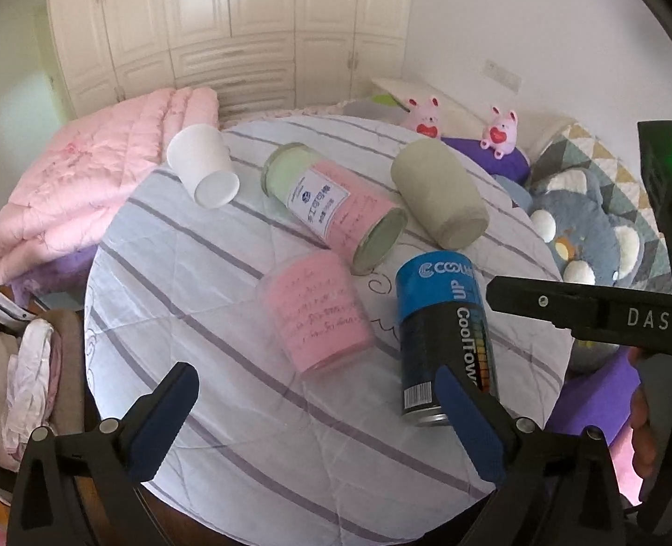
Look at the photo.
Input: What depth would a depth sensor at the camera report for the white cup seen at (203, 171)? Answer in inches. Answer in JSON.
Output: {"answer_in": 9.8}
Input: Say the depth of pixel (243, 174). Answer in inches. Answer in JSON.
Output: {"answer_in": 12.8}
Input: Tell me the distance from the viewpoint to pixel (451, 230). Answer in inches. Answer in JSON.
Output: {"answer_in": 9.8}
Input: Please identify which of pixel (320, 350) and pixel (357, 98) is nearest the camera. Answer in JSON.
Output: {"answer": "pixel (320, 350)"}
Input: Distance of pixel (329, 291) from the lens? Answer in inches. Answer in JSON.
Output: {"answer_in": 6.8}
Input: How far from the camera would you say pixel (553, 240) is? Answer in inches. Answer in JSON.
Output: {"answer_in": 23.9}
